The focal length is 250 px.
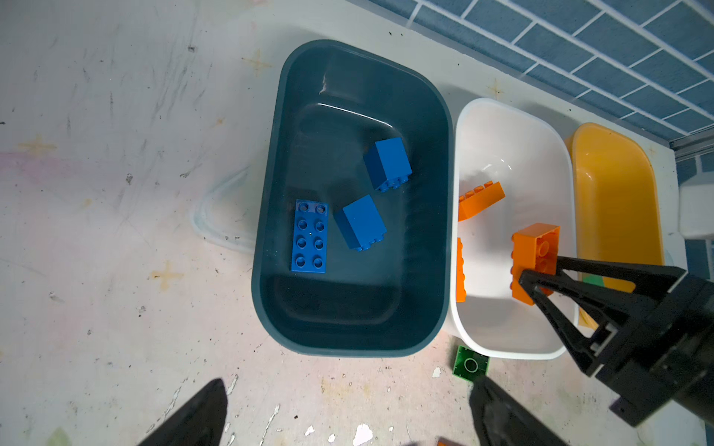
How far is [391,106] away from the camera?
0.273 m

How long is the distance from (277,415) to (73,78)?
1.070 ft

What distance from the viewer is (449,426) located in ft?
0.914

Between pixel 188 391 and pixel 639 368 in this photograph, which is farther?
pixel 188 391

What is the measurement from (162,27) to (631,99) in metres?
0.704

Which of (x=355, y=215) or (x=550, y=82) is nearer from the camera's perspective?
(x=355, y=215)

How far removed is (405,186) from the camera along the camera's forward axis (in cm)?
29.0

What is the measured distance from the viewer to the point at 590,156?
35.8 cm

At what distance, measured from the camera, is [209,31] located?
0.252m

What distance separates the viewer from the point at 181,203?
226 millimetres

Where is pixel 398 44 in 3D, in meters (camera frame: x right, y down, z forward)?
(0.065, -0.238, 0.322)

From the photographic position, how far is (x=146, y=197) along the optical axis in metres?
0.219

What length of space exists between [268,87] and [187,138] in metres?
0.094

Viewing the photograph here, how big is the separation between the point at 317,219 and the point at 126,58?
21.9cm

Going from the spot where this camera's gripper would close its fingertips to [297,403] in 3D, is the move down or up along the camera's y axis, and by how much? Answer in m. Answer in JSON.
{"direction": "down", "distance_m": 0.089}

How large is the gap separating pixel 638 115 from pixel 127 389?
84.1cm

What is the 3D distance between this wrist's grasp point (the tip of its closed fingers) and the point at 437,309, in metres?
0.150

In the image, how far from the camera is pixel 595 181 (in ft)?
1.253

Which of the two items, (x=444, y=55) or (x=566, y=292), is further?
(x=444, y=55)

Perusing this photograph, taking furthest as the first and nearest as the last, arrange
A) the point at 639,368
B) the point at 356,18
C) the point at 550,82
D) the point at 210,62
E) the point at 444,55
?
the point at 550,82, the point at 444,55, the point at 356,18, the point at 210,62, the point at 639,368

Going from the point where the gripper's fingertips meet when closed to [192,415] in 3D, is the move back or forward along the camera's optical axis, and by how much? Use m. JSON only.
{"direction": "back", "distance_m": 0.020}

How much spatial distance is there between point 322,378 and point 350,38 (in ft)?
1.173

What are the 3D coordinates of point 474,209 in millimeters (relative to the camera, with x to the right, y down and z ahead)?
(142, -34, 281)

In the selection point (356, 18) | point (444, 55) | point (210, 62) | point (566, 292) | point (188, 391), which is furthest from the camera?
point (444, 55)

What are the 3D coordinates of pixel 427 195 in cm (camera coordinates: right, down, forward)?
(8.3, -4.5, 25.9)

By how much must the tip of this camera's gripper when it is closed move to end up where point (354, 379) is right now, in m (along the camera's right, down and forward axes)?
(0.008, 0.078, 0.159)

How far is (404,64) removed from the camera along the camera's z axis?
321 millimetres
